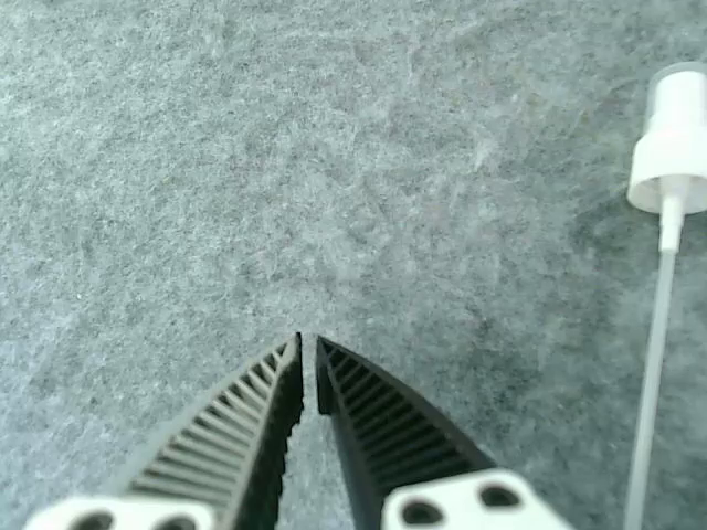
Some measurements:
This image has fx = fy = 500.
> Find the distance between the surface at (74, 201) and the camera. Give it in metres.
0.203 metres
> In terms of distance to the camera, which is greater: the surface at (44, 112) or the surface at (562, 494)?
The surface at (44, 112)
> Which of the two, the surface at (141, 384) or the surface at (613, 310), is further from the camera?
The surface at (141, 384)
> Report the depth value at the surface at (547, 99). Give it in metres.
0.170 metres
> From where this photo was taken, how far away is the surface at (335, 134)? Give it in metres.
0.185 metres
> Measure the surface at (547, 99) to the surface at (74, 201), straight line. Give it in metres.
0.185 metres
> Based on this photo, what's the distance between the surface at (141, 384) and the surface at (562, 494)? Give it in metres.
0.135 metres
